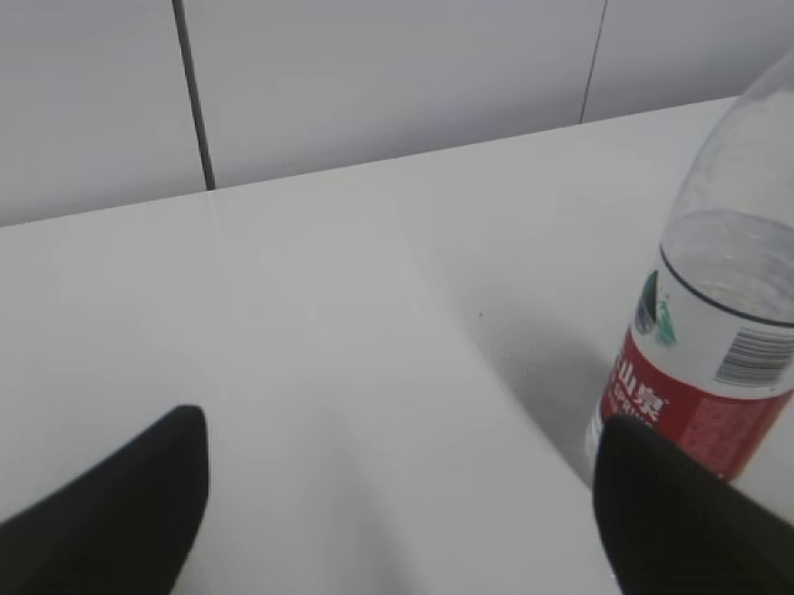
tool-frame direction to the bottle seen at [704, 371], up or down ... Down.
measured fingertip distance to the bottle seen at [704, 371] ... 14.0 centimeters.
